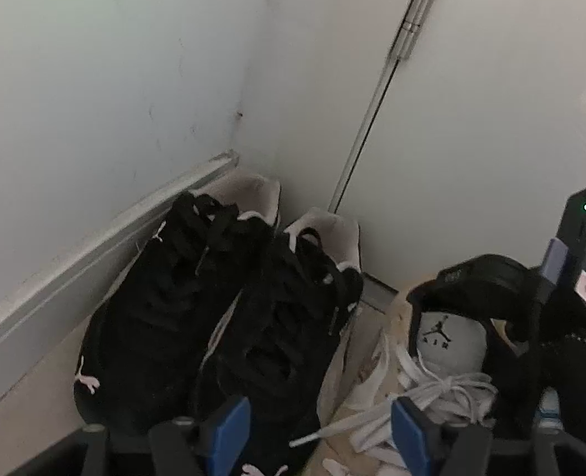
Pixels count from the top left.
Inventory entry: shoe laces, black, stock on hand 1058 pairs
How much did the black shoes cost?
Can't tell from the photo

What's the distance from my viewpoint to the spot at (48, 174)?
203 millimeters.

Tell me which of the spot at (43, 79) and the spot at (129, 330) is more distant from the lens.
The spot at (129, 330).

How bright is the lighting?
Fairly dim

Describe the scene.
A pair of black lace-up shoes sits on the floor in a corner, beside a white wall and a pale panel with a hinge. To the right is a beige shoe with white laces, partly hidden by black gripper parts. Two blue-grey gripper tips show near the bottom edge.

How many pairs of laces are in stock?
There are 1058 pairs in stock.

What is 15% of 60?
9

